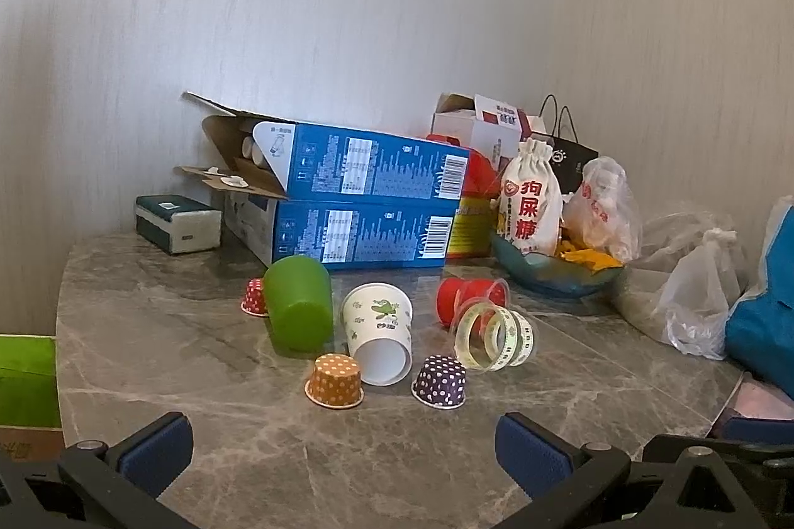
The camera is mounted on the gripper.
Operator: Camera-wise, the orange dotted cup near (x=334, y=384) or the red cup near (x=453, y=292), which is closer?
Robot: orange dotted cup
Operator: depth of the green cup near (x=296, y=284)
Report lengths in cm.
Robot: 44.7
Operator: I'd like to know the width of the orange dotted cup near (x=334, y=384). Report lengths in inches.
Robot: 1.7
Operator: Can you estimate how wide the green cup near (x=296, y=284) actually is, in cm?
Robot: 6.2
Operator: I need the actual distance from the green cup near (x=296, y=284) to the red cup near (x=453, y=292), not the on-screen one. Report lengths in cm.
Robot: 18.6
